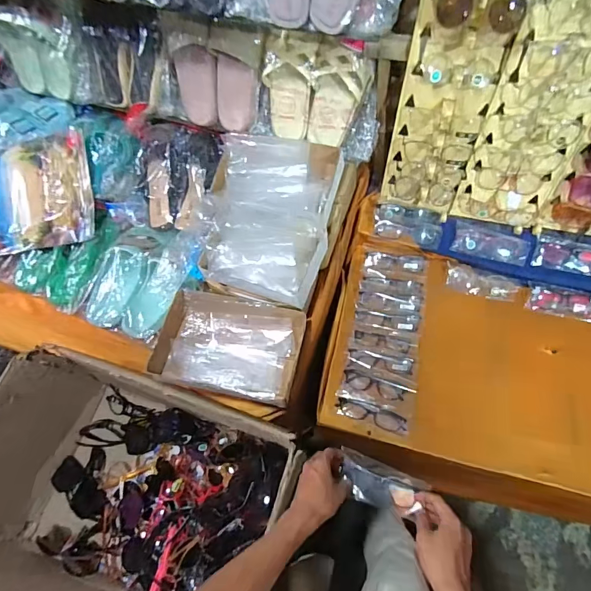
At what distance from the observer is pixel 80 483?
84.8 centimetres

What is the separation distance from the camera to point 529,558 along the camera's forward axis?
1142mm

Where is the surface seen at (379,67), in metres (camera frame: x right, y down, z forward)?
(0.153, -0.411, 0.695)

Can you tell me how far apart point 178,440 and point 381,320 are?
19.56 inches

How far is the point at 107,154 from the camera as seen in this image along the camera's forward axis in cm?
85.1

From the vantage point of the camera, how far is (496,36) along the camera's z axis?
0.593 m

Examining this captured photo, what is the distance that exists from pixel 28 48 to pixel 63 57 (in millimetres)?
88

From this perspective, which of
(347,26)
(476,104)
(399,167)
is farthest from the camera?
(399,167)

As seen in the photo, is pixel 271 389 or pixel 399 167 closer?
pixel 271 389

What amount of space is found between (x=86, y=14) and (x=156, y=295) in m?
0.570

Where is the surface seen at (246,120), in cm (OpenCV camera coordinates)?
(-9.9, -36.3, 81.4)

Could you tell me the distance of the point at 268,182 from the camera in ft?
2.337

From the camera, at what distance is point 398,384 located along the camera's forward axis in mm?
769

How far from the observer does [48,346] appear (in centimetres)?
74.6

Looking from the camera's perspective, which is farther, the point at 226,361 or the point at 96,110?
the point at 96,110

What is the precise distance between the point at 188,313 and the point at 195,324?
25 mm

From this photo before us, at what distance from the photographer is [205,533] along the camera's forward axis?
73.1 cm

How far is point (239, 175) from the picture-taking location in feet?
2.361

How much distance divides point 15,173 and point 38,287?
241 millimetres

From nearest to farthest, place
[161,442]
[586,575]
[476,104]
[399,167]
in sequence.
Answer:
[476,104] < [399,167] < [161,442] < [586,575]

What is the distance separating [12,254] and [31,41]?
434mm

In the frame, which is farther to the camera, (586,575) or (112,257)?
(586,575)

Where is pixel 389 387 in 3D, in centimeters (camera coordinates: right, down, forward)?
(18.8, 17.9, 77.0)
